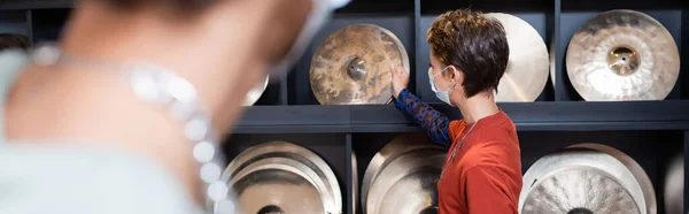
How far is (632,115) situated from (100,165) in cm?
240

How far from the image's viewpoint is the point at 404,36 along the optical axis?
2.73 metres

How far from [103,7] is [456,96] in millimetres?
1728

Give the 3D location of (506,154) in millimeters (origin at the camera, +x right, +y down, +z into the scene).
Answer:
(468, 137, 1706)

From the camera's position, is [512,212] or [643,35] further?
[643,35]

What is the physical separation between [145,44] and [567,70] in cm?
250

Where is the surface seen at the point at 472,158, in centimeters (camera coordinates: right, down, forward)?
(36, 14, 167)

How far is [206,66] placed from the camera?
252 millimetres

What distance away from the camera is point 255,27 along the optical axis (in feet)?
0.84

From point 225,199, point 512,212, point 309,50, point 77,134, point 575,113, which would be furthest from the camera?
point 309,50

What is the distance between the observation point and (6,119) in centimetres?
25

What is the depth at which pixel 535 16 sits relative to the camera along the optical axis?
8.68 ft

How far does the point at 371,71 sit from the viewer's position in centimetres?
253

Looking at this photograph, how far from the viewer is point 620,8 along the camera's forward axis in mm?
2646

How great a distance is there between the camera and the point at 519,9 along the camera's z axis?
2650 mm

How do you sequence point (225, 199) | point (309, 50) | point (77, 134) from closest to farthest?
point (77, 134) → point (225, 199) → point (309, 50)

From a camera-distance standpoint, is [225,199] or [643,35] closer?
[225,199]

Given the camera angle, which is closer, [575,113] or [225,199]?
[225,199]

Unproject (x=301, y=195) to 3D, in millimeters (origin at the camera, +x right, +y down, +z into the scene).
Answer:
(-193, 393, 2652)

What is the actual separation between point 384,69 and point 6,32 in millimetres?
1894

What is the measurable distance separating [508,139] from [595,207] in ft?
3.29

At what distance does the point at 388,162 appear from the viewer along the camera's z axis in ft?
8.74

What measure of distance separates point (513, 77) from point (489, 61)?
68cm
